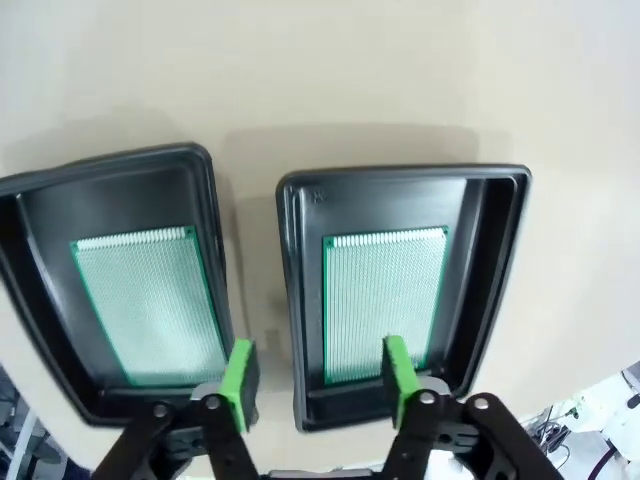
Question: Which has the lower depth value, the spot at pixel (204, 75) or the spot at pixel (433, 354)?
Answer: Pretty sure it's the spot at pixel (204, 75).

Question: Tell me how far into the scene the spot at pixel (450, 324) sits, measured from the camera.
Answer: That's 25.1 cm.

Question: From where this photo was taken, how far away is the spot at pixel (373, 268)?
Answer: It's about 21.9 cm away.

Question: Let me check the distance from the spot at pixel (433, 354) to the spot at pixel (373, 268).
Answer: I'd say 10.0 cm.

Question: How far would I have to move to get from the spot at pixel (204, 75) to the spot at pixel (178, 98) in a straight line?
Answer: About 1.7 cm.

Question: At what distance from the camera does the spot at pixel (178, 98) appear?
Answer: The depth is 15.5 cm.

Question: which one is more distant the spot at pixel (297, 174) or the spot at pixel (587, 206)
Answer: The spot at pixel (587, 206), it's more distant.

